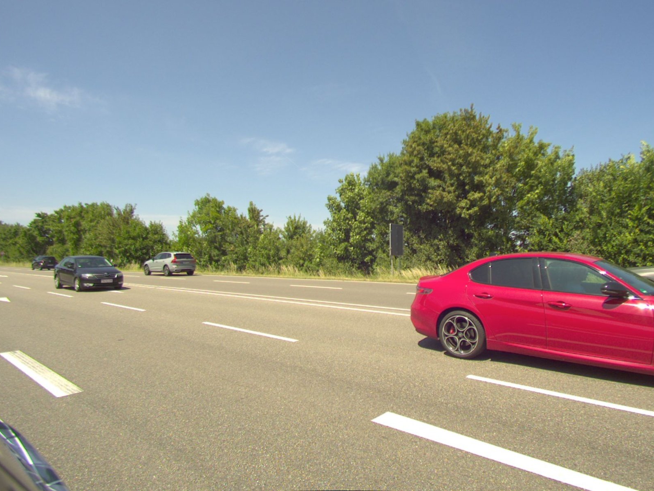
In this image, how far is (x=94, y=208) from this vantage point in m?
63.7

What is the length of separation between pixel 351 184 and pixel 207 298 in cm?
1630

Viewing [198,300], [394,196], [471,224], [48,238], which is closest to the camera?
[198,300]

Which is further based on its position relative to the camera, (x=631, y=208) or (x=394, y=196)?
(x=394, y=196)

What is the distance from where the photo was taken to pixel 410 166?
2213 cm

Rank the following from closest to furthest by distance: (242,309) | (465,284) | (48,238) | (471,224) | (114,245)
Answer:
(465,284)
(242,309)
(471,224)
(114,245)
(48,238)

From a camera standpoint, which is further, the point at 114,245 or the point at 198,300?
the point at 114,245

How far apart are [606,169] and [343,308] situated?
15.3 metres

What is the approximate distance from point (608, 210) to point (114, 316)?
62.4ft

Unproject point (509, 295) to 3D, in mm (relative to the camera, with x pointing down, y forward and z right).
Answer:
(621, 5124, 2340)

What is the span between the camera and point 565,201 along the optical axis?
1876 centimetres

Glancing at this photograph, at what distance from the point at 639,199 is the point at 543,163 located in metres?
4.26

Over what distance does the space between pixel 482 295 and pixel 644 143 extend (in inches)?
644

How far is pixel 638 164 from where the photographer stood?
1677 cm

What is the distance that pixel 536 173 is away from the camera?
1954 centimetres

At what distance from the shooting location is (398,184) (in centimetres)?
2550

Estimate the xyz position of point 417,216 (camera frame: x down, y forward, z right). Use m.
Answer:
(-1.63, 23.62, 5.29)

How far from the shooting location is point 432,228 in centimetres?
2305

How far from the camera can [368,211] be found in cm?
2706

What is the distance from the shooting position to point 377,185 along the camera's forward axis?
2634 cm

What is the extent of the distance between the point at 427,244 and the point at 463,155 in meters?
5.69

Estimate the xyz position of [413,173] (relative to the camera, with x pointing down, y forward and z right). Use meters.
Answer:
(-3.81, 21.93, 4.71)

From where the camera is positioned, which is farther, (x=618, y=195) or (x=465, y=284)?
(x=618, y=195)
